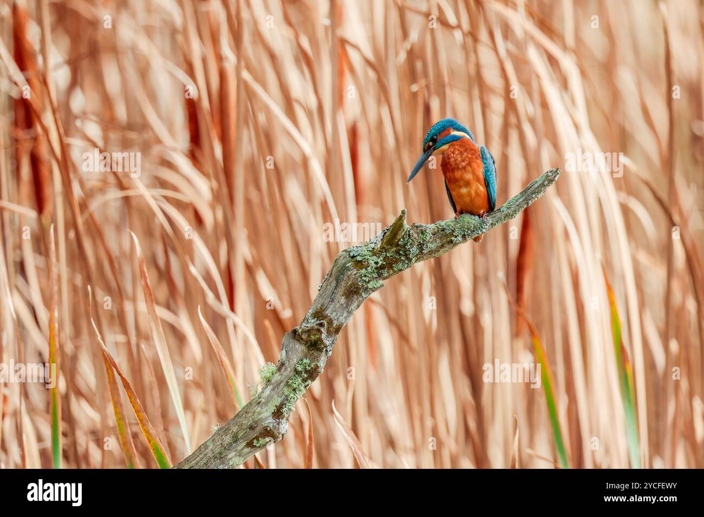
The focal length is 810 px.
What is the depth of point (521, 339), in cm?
103.7
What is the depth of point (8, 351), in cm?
107.0
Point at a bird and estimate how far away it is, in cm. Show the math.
Position in the image: (461, 168)
Opposite edges: (436, 122), (482, 238)
Size in pixels = √((482 - 436)² + (238 - 122)²) = 125 px
True size ≈ 14.1 cm
Distance = focal length · true size / size in pixels = 810 · 14.1 / 125 = 91.4 cm
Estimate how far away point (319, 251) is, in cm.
101.1
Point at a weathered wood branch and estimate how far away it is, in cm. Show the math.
Position in the image: (334, 315)
Opposite edges: (174, 467), (556, 168)
Size in pixels = √((556 - 174)² + (467 - 168)²) = 485 px
True size ≈ 42.4 cm
Distance = focal length · true size / size in pixels = 810 · 42.4 / 485 = 70.8 cm
